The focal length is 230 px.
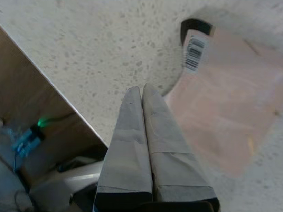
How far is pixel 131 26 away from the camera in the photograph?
0.178 m

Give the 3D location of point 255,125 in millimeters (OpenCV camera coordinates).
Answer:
(91, 16, 190)

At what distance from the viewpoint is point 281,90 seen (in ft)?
0.586

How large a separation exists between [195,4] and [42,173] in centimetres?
128.9

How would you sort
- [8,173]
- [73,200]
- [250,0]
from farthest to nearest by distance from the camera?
[8,173] > [73,200] > [250,0]

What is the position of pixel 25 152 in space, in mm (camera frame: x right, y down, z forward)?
(-631, 253, 1165)

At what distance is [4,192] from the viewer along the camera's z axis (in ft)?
4.315

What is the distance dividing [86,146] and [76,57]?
958mm

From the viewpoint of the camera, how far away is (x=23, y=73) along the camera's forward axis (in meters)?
1.036

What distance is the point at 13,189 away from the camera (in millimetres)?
1290

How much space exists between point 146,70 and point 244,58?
7.3 cm

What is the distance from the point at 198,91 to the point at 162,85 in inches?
1.22

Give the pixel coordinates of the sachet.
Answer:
(230, 96)

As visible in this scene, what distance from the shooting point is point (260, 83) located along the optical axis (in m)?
0.176

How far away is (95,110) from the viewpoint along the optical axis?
0.685ft

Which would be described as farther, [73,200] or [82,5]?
[73,200]

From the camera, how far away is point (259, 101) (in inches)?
7.15

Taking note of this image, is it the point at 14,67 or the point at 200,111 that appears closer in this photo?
the point at 200,111
